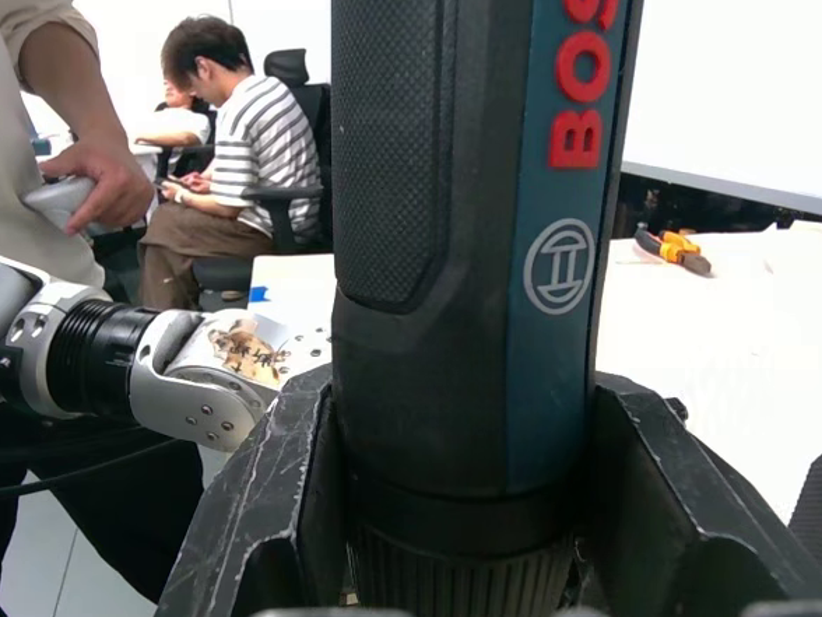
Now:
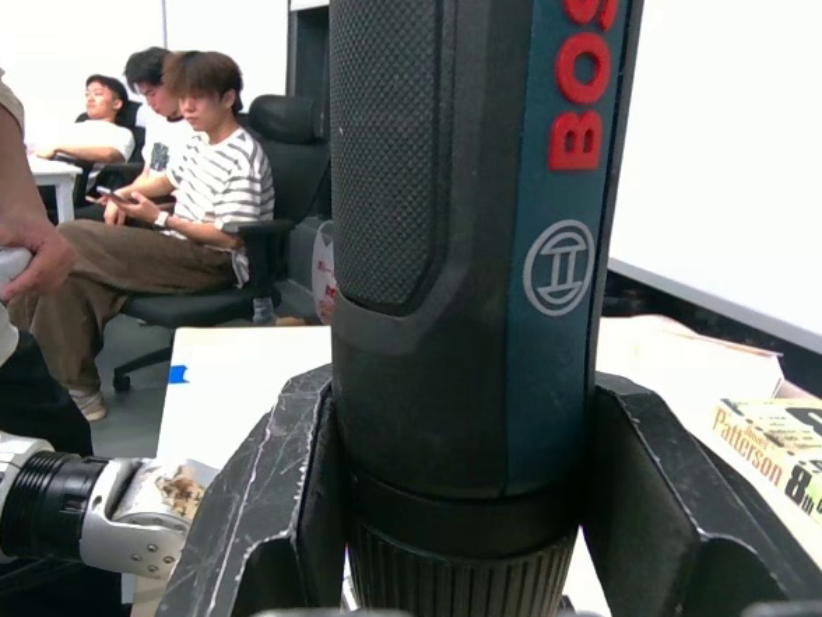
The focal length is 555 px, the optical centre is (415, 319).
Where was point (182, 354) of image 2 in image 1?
[261, 278]
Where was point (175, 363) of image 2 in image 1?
[255, 284]
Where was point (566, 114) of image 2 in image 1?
on the gripper
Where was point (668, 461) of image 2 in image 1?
on the gripper
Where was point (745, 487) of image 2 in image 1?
on the gripper
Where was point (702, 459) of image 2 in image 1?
on the gripper
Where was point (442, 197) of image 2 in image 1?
on the gripper
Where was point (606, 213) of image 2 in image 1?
on the gripper
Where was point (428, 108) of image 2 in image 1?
on the gripper
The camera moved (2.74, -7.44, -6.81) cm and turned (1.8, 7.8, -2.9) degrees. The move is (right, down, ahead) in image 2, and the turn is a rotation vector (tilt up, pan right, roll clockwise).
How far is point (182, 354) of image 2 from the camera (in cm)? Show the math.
Match in image 1: (261, 278)
Lens distortion: small
Without the rotation = (261, 278) rotated by (-1.8, -7.8, 2.9) degrees = (178, 284)
Shift in y = 284 − 354 = -70 px
Pixels from centre = 284 − 319 = -35 px
Depth = (focal length × move down − pixels from centre × move ahead) ÷ shift = (555 × (-7.44) − (-35) × (-6.81)) ÷ (-70) = (-4129.2 − 238.35) ÷ (-70) = -4367.55 ÷ (-70) = 62.4 cm
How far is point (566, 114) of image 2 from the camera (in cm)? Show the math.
Match in image 1: it moves with the camera, so can't triangulate
Estimated depth ≈ 5.8 cm
